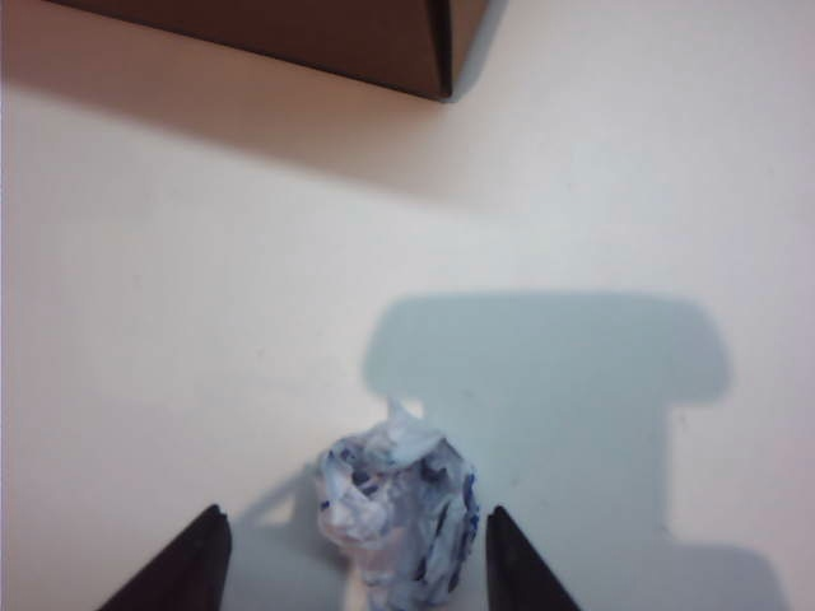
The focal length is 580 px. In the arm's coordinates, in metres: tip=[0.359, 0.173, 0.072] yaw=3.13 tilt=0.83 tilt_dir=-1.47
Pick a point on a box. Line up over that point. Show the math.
Box: pixel (405, 45)
Where the gripper would land: (379, 519)
Offset right in the image ≈ 0.003 m
Offset up in the image ≈ 0.108 m
Image right, in the arm's axes = (cos(yaw), sin(yaw)) = (cos(3.13), sin(3.13)) = (-1.000, 0.012)
Image up, in the arm's axes = (-sin(yaw), cos(yaw)) = (-0.012, -1.000)
Move = offset right × image right + offset up × image up = 0.003 × (-1.000, 0.012) + 0.108 × (-0.012, -1.000) = (-0.004, -0.108) m
Goal = tip + move = (0.359, 0.173) + (-0.004, -0.108) = (0.355, 0.065) m
Length of the move = √((-0.004)² + (-0.108)²) = 0.108 m
Lined up already (within 0.02 m)? 0.108 ≥ 0.02, so no
